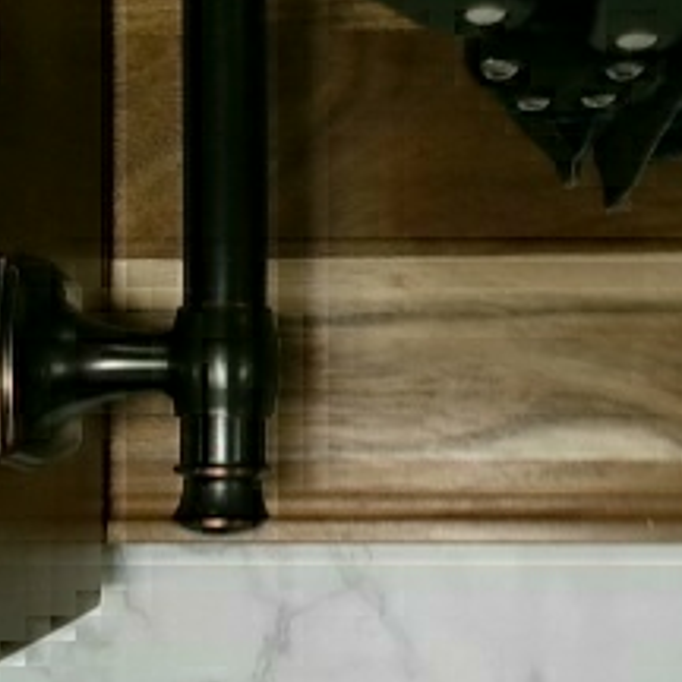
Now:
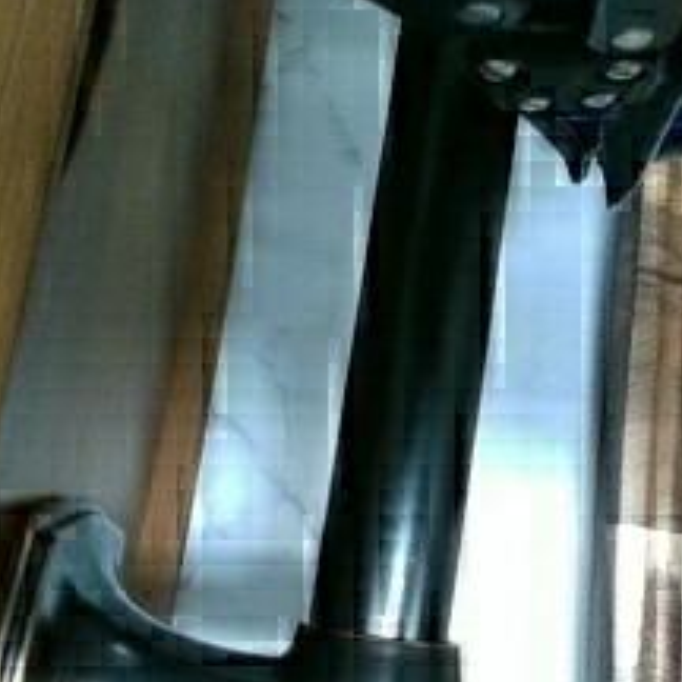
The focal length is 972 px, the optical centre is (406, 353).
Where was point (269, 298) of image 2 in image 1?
out of view
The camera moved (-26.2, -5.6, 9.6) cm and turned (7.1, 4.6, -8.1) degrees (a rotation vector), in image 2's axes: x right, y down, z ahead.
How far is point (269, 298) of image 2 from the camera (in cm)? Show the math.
Match in image 1: out of view, so can't triangulate
Estimated depth: about 22.6 cm
